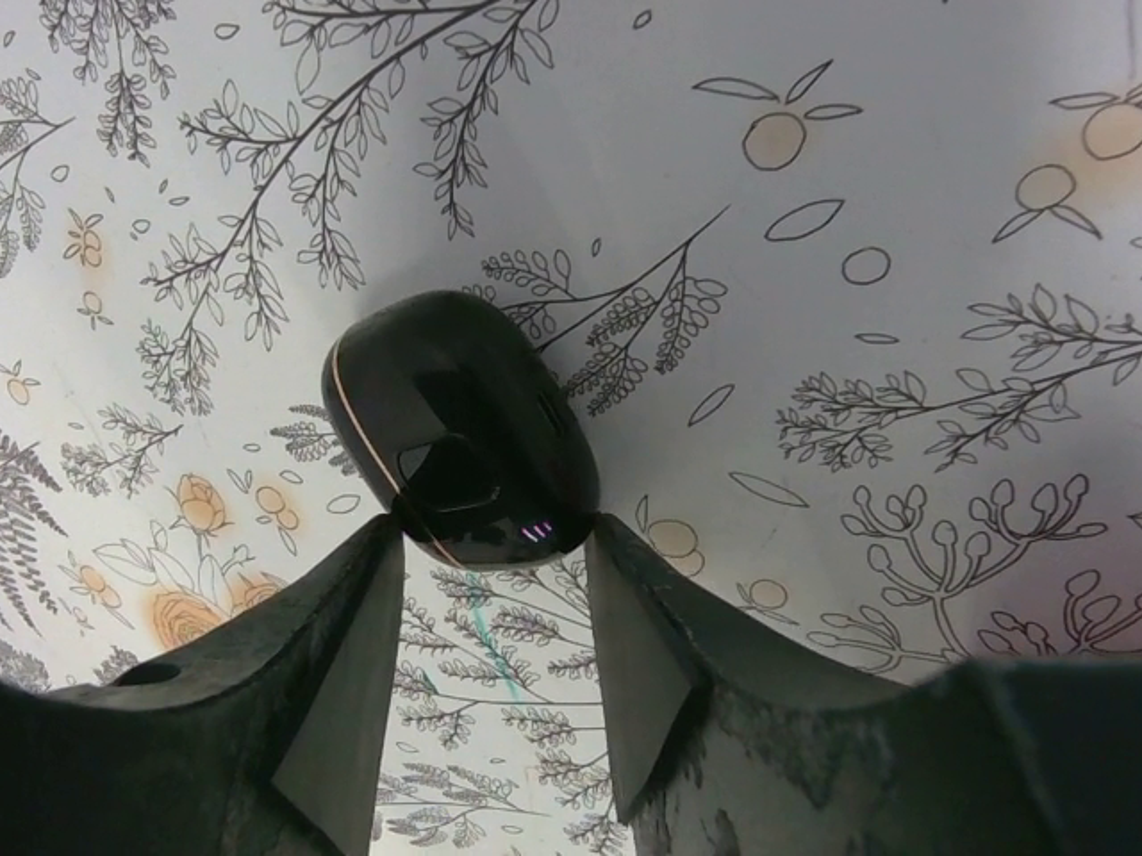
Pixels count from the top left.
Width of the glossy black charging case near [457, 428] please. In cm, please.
I'd put it at 3.7cm.
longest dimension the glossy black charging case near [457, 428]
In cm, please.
Looks like 5.3cm.
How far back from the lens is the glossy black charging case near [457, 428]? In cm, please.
I'd say 12.9cm.
